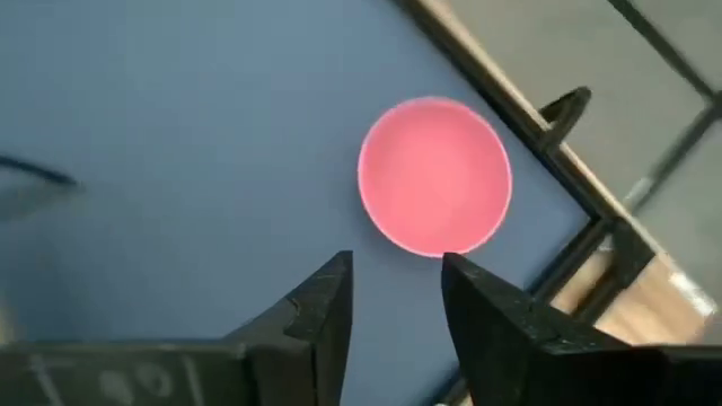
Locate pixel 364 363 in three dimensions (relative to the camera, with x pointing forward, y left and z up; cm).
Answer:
(38.9, -0.2, -17.1)

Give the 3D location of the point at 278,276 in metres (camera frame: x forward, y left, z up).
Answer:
(0.390, 0.092, -0.078)

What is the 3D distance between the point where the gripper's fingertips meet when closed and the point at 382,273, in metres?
0.30

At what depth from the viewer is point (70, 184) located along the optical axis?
1.232 ft

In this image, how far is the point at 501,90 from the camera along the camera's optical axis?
458 millimetres

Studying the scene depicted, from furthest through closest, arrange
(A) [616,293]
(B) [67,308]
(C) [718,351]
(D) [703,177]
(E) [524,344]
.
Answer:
(D) [703,177], (A) [616,293], (B) [67,308], (E) [524,344], (C) [718,351]

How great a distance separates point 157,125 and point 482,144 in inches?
14.08

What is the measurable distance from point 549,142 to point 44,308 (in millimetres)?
586

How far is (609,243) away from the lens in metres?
0.45

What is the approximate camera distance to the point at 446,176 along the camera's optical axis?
0.41 m

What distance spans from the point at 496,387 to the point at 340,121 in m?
0.39

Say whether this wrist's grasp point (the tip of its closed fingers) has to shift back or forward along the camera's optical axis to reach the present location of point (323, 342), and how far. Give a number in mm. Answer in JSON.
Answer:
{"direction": "back", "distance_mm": 44}

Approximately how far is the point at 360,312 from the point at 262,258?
0.12 metres

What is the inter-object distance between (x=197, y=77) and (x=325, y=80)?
14.6cm

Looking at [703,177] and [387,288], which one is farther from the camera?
[703,177]

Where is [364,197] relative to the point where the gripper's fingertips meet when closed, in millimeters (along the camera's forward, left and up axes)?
(243, 8, 25)

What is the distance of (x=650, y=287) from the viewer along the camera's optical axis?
446 mm

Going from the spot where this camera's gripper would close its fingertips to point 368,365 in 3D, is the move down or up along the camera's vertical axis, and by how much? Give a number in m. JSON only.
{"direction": "down", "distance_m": 0.155}

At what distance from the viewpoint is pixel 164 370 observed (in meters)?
0.04

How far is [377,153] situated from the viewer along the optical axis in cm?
36.9

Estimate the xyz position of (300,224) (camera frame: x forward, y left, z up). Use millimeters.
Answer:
(403, 69, -22)

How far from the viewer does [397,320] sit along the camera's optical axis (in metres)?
0.40

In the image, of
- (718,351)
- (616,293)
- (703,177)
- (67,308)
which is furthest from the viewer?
(703,177)

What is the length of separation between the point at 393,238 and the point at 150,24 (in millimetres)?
373

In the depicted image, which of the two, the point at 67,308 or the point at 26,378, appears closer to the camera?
the point at 26,378

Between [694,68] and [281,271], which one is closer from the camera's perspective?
[281,271]

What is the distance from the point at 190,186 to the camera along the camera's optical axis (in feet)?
1.29
